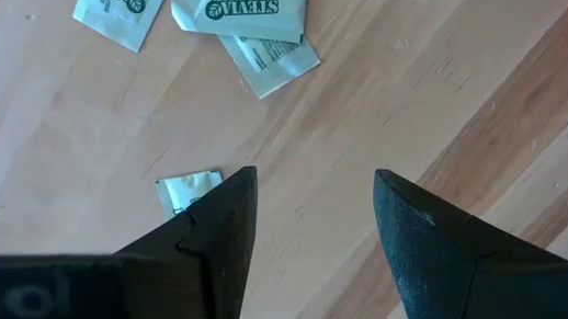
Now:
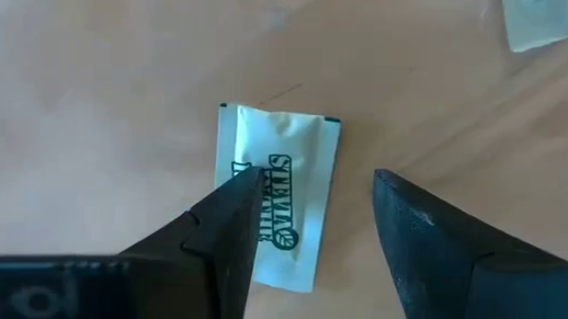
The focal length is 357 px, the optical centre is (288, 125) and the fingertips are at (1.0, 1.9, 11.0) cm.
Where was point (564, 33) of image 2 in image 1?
[285, 80]
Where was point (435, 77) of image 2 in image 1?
[233, 123]
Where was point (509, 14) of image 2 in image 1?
[250, 81]
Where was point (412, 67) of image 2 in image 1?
[219, 123]
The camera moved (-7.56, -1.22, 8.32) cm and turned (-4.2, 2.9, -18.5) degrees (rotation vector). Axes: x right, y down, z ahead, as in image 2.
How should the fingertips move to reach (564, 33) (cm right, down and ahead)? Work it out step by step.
Same point in image 1: (285, 80)
Lens distortion: small
With the camera's turn undone = (285, 80) rotated by (4.2, -2.9, 18.5) degrees = (286, 52)
Disparity in x = 286 - 564 = -278 px
Pixels from centre = 286 - 288 = -2 px
Depth = (focal length · move right - pixels from centre · move ahead) / disparity = (357 · (-7.56) - (-2) · 8.32) / (-278) = (-2698.92 - (-16.64)) / (-278) = -2682.28 / (-278) = 9.6 cm
Right of the camera = (x - centre x) · depth / focal length = (564 - 288) · 9.6 / 357 = 7.4 cm
Down from the camera = (y - centre y) · depth / focal length = (33 - 125) · 9.6 / 357 = -2.5 cm
From the fingertips = (right, down, depth) - fingertips = (7.4, -2.5, 9.6) - (1.0, 1.9, 11.0) = (6.4, -4.4, -1.4) cm
Between the fingers? no
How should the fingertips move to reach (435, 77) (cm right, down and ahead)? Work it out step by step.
Same point in image 1: (233, 123)
Lens distortion: small
With the camera's turn undone = (233, 123) rotated by (4.2, -2.9, 18.5) degrees = (222, 77)
Disparity in x = 222 - 435 = -213 px
Pixels from centre = 222 - 288 = -66 px
Depth = (focal length · move right - pixels from centre · move ahead) / disparity = (357 · (-7.56) - (-66) · 8.32) / (-213) = (-2698.92 - (-549.12)) / (-213) = -2149.8 / (-213) = 10.1 cm
Right of the camera = (x - centre x) · depth / focal length = (435 - 288) · 10.1 / 357 = 4.2 cm
Down from the camera = (y - centre y) · depth / focal length = (77 - 125) · 10.1 / 357 = -1.4 cm
From the fingertips = (right, down, depth) - fingertips = (4.2, -1.4, 10.1) - (1.0, 1.9, 11.0) = (3.2, -3.3, -0.9) cm
Between the fingers? no
